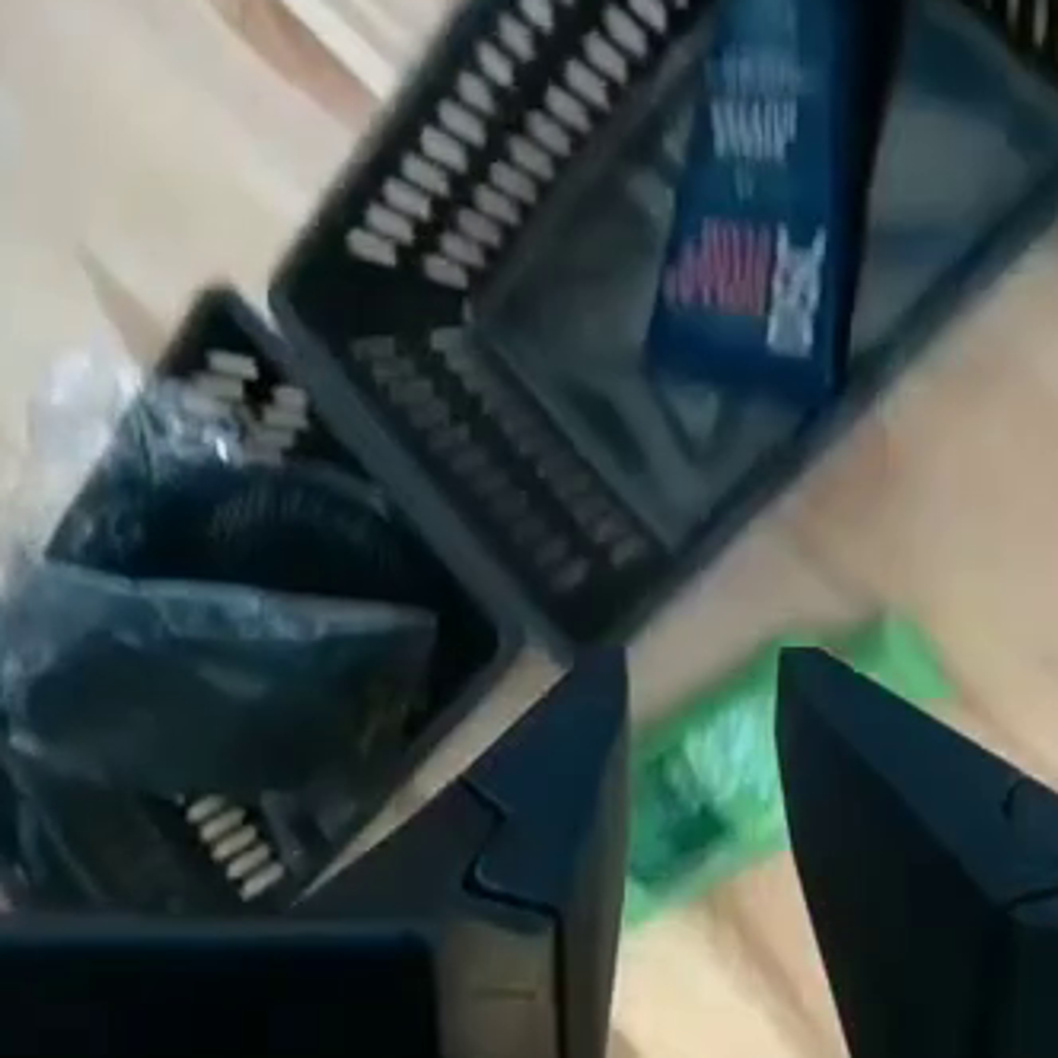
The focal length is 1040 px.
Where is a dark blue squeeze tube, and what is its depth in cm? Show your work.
Location: (772, 192)
Endpoints: (693, 138), (868, 173)
Span in pixels = √((868 − 693)² + (173 − 138)²) = 178 px
Real span ≈ 3.7 cm
Distance = focal length × real span ÷ span in pixels = 1040 × 3.7 ÷ 178 = 21.6 cm
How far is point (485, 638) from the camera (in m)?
0.23
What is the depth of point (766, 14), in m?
0.20
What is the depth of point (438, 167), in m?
0.22
